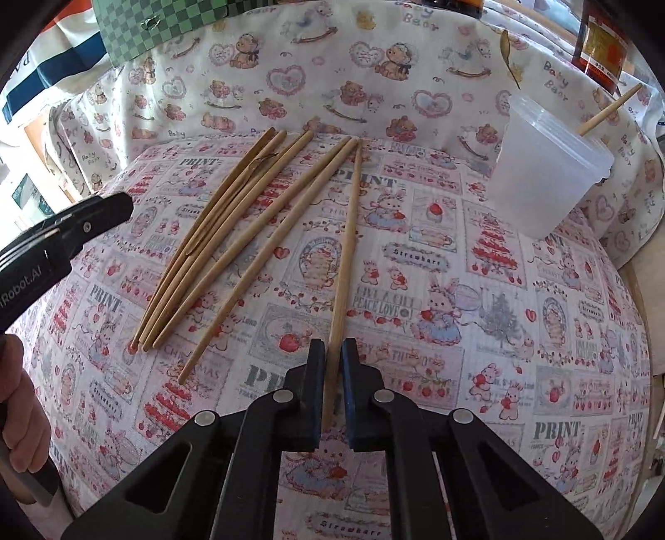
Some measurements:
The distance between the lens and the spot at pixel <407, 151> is 21.6 cm.
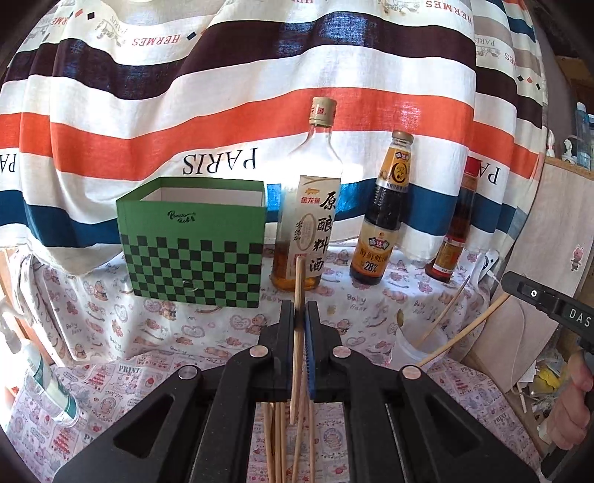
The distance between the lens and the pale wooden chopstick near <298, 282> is 14.3 cm.
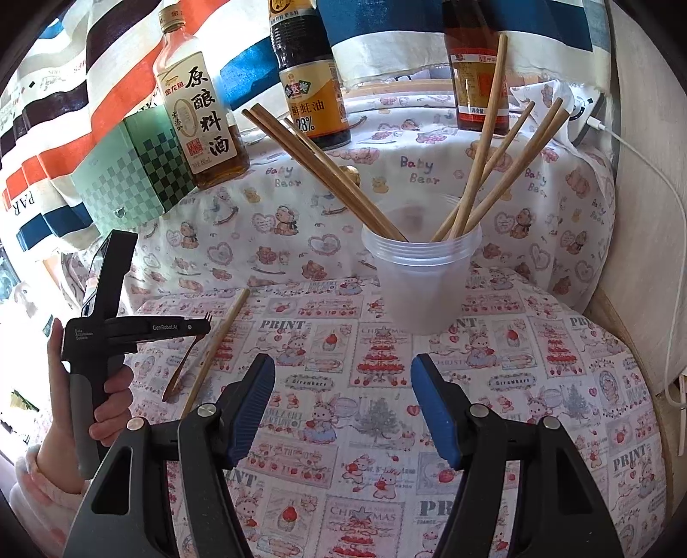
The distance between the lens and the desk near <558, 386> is 15.6 cm.
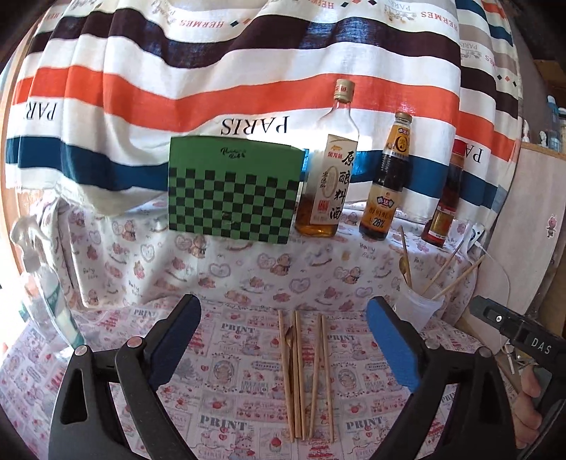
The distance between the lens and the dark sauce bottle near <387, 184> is 34.2 cm.
